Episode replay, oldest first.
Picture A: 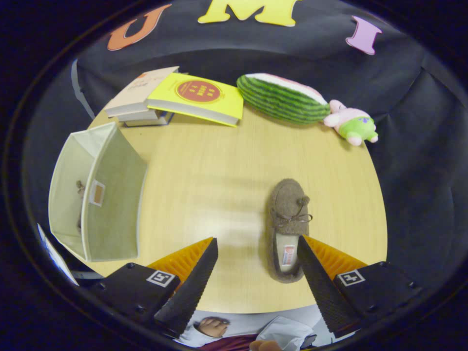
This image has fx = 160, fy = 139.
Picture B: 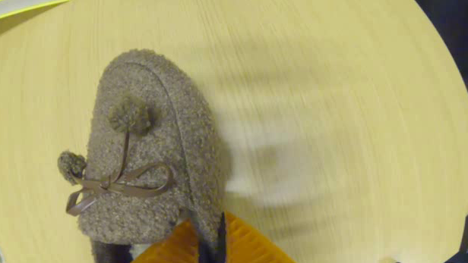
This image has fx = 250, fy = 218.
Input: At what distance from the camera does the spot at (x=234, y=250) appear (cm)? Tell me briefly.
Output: That's 10.4 cm.
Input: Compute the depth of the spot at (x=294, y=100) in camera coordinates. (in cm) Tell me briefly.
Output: Close to 24.2 cm.
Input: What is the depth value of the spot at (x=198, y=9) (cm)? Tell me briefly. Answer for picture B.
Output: Somewhere near 24.8 cm.
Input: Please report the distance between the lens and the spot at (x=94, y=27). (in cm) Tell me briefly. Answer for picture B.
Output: Depth: 24.2 cm.
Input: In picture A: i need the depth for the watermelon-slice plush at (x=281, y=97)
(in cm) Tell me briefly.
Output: 35.7 cm or so.
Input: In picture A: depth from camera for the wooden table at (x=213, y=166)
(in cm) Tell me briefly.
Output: The camera is 38.9 cm from the wooden table at (x=213, y=166).
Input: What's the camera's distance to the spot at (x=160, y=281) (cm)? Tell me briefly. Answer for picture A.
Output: That's 6.4 cm.
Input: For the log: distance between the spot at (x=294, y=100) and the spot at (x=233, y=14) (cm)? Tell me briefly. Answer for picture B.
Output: It's about 12.8 cm.
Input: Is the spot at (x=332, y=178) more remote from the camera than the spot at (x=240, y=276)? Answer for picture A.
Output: Yes
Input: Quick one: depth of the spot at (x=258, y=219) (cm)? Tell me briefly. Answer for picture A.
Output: That's 34.1 cm.
